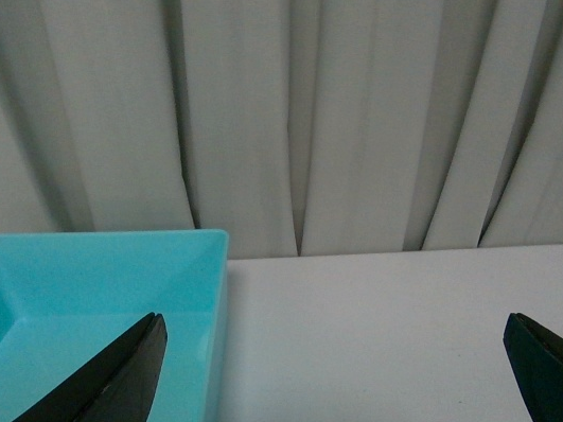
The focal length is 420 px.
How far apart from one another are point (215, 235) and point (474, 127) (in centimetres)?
30.2

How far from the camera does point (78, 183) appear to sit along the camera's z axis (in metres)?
0.493

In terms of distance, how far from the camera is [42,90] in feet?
1.438

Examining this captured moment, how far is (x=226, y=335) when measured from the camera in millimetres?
430

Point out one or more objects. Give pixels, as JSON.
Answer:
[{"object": "turquoise plastic tray", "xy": [89, 273]}]

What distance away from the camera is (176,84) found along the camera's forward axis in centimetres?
42.9

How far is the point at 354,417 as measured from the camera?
1.156 feet

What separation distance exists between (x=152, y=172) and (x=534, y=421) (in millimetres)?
432

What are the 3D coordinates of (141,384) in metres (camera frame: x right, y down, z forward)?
(-0.029, 0.036, 0.086)

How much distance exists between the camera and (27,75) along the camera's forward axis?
430 mm

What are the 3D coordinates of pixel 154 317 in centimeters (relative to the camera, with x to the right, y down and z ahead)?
(-2.9, 2.4, 9.5)

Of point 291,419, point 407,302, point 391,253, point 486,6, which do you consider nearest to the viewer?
point 291,419

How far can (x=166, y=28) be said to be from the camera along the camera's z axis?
40.2cm

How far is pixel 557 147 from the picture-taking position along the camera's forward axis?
481mm

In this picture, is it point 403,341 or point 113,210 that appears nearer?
point 403,341

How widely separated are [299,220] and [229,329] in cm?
16.3

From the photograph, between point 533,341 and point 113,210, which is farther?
point 113,210

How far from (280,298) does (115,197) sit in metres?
0.219
